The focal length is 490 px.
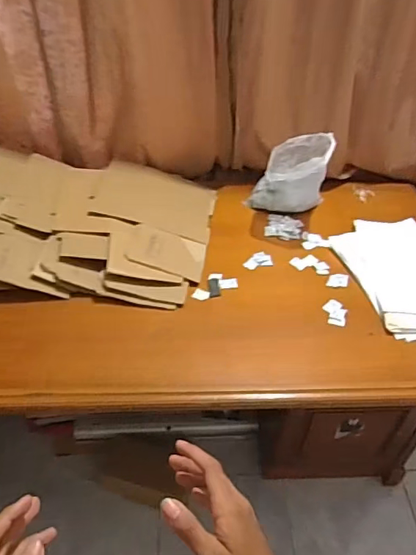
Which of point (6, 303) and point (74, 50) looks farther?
point (74, 50)

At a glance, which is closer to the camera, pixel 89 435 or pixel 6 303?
pixel 6 303

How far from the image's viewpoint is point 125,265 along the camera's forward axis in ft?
3.749

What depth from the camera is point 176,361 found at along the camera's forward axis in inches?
40.73

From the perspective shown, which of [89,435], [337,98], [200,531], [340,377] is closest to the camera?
[200,531]

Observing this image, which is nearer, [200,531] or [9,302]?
[200,531]

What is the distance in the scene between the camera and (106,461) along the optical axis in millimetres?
1540

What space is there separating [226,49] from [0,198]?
2.163 feet

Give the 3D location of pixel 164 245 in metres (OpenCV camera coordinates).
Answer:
(-0.106, -0.076, 1.211)

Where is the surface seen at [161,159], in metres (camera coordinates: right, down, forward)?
(-0.136, -0.342, 1.437)

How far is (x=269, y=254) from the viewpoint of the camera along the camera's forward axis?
1.251 metres

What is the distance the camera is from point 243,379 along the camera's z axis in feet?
3.310

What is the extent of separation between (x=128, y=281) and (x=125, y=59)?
1.800 feet

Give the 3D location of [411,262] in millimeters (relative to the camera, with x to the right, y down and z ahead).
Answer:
(516, -38, 1239)

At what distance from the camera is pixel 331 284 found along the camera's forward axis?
1.182m

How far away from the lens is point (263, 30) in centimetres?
120.0

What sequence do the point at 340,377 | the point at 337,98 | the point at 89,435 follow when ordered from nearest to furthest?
the point at 340,377 < the point at 337,98 < the point at 89,435

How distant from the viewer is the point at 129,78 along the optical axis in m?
1.255

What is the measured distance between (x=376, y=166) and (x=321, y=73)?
0.389 m

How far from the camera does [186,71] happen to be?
1.239 meters

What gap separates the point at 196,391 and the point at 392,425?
0.649 meters

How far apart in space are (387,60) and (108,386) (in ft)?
3.436

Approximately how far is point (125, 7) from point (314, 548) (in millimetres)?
1530
